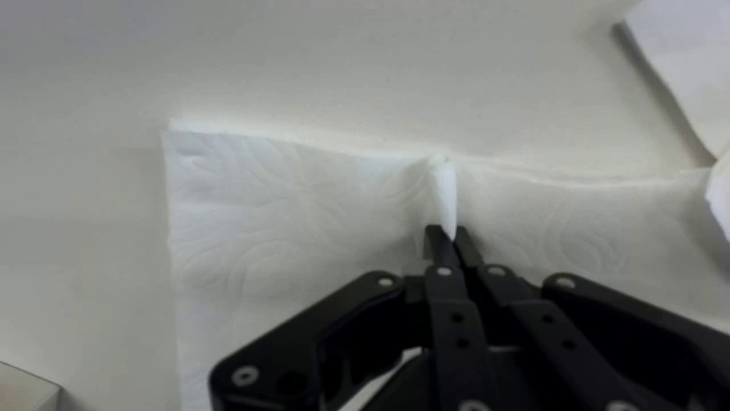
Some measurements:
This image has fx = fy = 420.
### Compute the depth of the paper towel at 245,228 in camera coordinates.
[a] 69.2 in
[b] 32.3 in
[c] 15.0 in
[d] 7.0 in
d

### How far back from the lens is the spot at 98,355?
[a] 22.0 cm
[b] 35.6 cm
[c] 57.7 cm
a

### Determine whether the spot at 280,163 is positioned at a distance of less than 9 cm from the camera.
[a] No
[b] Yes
a

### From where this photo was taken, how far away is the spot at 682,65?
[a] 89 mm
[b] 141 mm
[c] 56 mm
b

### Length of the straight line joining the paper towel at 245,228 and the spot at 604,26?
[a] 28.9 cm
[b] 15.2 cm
b

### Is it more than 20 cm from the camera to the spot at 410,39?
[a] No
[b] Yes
a

